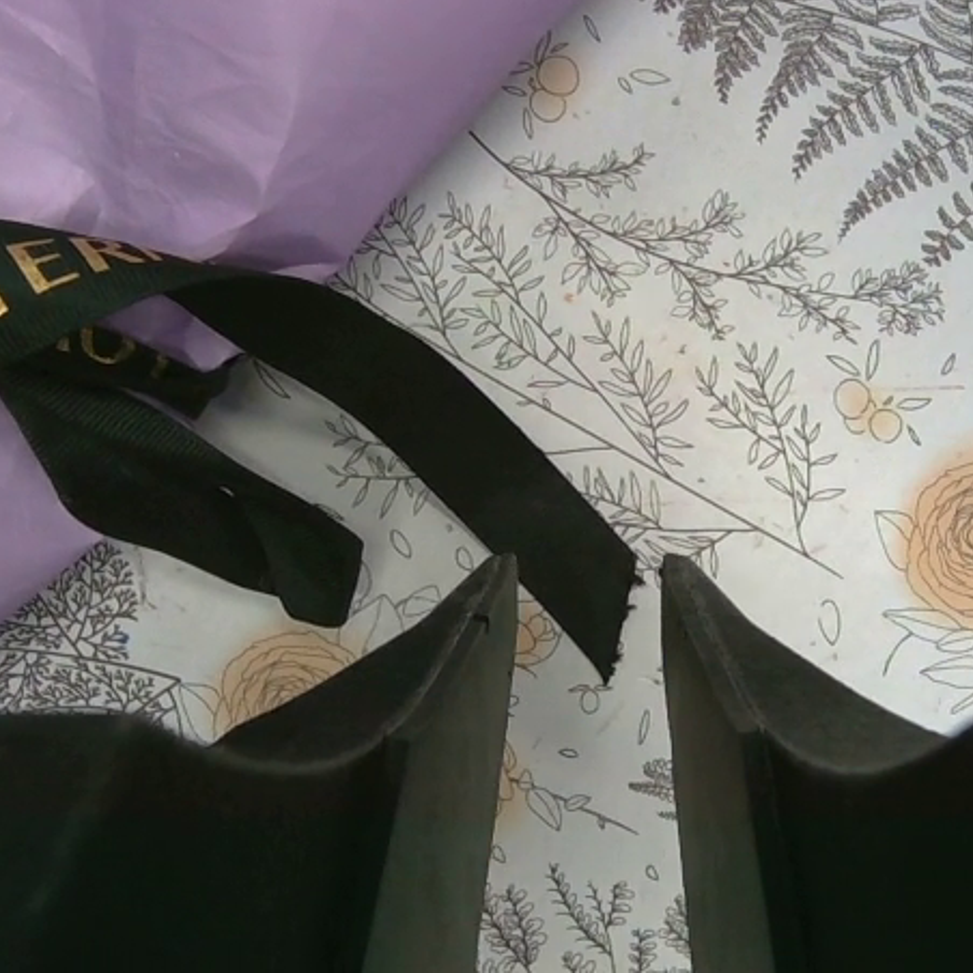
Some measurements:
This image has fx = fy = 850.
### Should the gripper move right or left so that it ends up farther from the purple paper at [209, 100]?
right

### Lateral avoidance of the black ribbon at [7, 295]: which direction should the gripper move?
right

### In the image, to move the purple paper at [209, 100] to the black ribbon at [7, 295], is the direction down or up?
down

